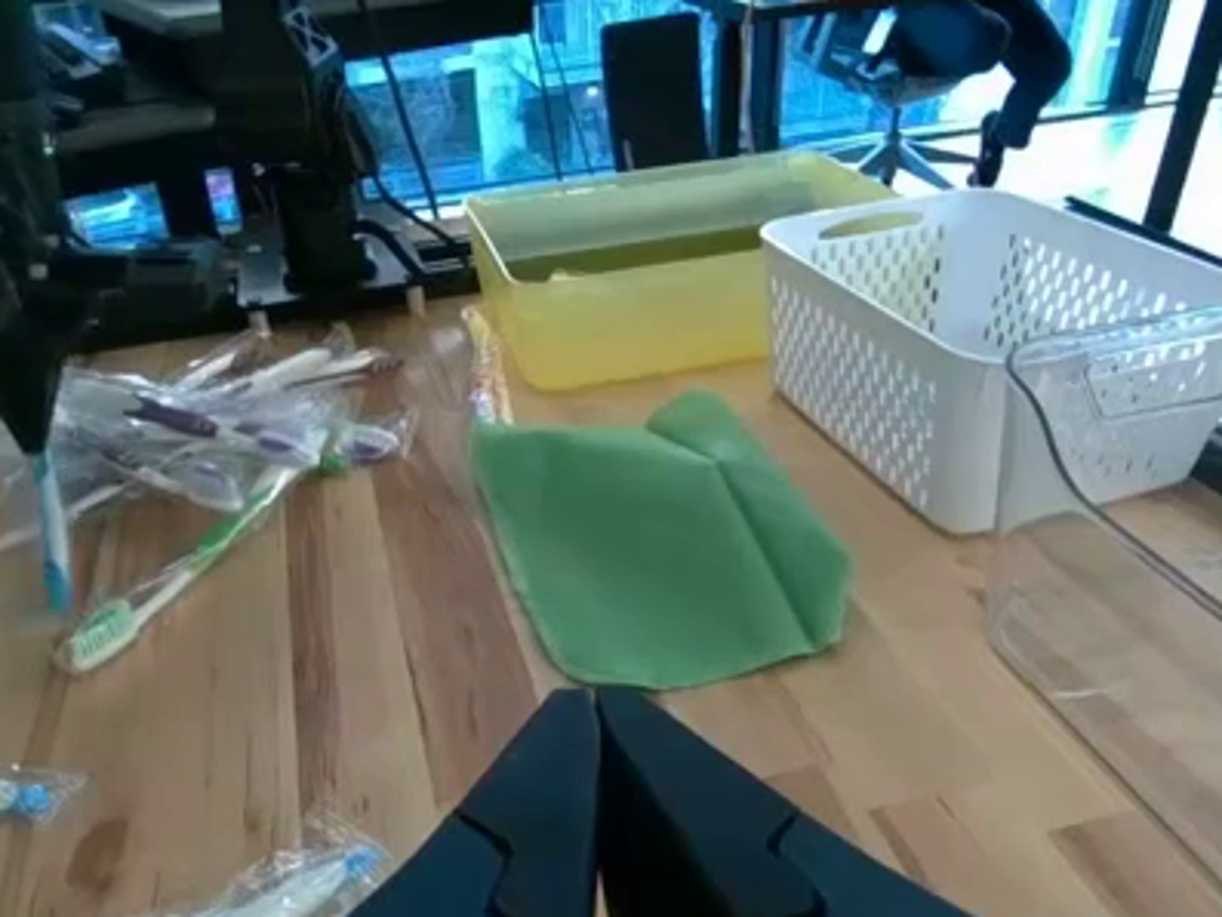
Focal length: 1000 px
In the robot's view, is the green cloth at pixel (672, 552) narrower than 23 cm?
Yes.

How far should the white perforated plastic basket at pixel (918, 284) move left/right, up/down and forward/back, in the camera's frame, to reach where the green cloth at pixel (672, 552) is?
Left by 15.9 cm, down by 14.8 cm and back by 14.4 cm.

